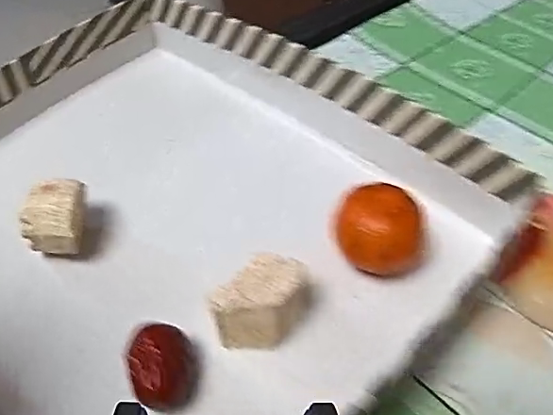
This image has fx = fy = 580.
Q1. If each half of the frame held a separate inventory, which half's inventory, right or left, would be missing the red date?
[A] left
[B] right
A1. [B]

Q2. Were the photo reflected across its horizontal midline, where would the red date end up, left or right?
[A] left
[B] right
A2. [A]

